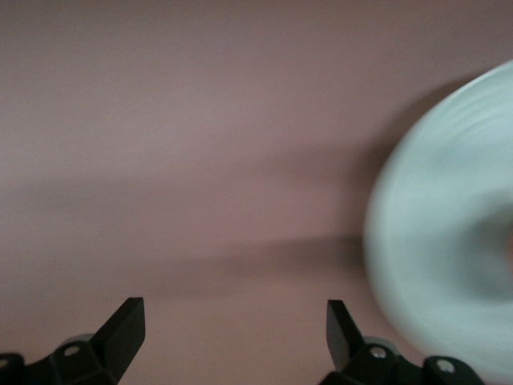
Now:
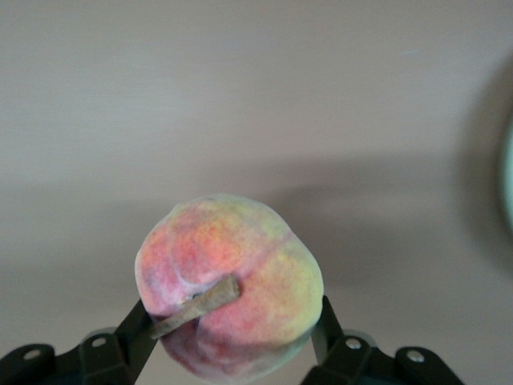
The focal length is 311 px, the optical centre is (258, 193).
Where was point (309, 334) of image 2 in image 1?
moved
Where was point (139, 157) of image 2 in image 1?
[61, 232]
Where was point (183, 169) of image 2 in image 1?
[96, 242]
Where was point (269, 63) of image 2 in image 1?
[156, 149]
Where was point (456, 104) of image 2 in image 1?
[334, 177]
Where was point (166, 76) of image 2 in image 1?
[74, 165]
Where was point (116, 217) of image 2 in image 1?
[50, 281]
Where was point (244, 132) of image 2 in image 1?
[142, 210]
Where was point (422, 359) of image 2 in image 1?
on the gripper
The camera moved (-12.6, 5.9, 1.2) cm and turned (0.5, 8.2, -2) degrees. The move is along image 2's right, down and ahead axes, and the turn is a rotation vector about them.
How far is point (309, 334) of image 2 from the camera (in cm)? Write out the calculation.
Same point in image 1: it moved, so can't triangulate
Depth ≈ 12.1 cm
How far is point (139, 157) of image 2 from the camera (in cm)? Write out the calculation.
Same point in image 1: (61, 232)
Lens distortion: small
Without the rotation = (61, 232) rotated by (-0.5, -8.2, 2) degrees = (-10, 231)
Parallax in x = -10 - 139 = -149 px
Pixels from centre = -10 - 258 = -268 px
Depth = (focal length * move right - pixels from centre * move ahead) / parallax = (311 * (-12.6) - (-268) * 1.2) / (-149) = (-3918.6 - (-321.6)) / (-149) = -3597 / (-149) = 24.1 cm
